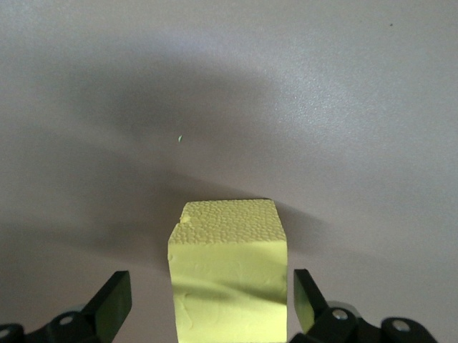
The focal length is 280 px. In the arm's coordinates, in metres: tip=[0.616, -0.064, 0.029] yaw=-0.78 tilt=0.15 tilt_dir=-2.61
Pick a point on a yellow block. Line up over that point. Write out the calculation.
Yellow block: at (227, 275)
Spot straight below the gripper: (212, 273)
Gap right in the picture ≈ 0.009 m
Gap up in the picture ≈ 0.016 m
Picture right, in the arm's axes = (cos(yaw), sin(yaw)) = (cos(-0.78), sin(-0.78)) = (0.711, -0.703)
Picture up, in the arm's axes = (-sin(yaw), cos(yaw)) = (0.703, 0.711)
Move = gap right · picture right + gap up · picture up = 0.009 · (0.711, -0.703) + 0.016 · (0.703, 0.711) = (0.018, 0.005) m
Goal = tip + move = (0.616, -0.064) + (0.018, 0.005) = (0.634, -0.059) m
Distance to move = √(0.018² + 0.005²) = 0.019 m
Lined up already (within 0.02 m)? 0.019 < 0.02, so yes
